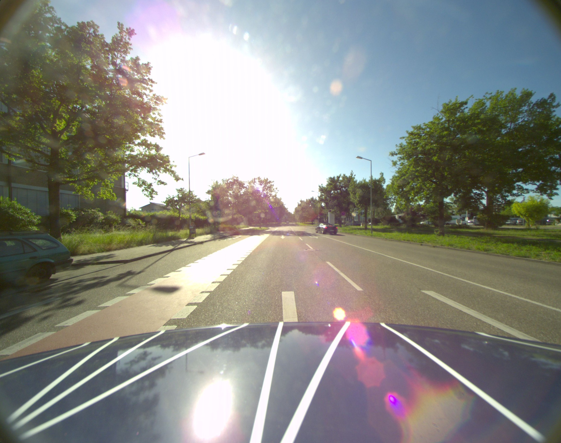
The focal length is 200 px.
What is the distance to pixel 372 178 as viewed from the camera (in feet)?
85.2

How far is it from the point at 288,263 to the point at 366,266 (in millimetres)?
2897

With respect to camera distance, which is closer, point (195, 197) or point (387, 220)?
point (195, 197)

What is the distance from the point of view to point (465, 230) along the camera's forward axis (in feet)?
72.0

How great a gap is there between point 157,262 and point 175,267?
1924mm

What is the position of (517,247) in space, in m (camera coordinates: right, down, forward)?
(11.71, 1.18, 9.80)

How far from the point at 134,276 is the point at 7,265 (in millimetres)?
2636

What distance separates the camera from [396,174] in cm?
1863

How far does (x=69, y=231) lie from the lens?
17.0 meters

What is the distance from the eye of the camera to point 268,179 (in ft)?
133

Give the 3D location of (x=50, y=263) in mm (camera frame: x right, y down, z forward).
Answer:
(-6763, 1166, 5775)

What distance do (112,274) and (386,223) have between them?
43.5m

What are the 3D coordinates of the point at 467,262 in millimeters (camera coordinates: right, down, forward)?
(7658, 1612, 8132)

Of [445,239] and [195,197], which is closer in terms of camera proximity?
[445,239]

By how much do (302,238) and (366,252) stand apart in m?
8.78

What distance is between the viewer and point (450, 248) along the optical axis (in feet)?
37.7

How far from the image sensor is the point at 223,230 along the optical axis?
109 feet

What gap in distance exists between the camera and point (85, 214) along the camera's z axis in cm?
1726

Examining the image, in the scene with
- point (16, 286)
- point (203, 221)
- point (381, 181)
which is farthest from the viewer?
point (203, 221)

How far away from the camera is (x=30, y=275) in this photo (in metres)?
5.28

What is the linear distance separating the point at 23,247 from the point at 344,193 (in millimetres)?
36415

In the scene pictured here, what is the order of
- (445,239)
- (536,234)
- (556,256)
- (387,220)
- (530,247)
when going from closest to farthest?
(556,256), (530,247), (445,239), (536,234), (387,220)

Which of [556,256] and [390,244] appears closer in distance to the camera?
[556,256]
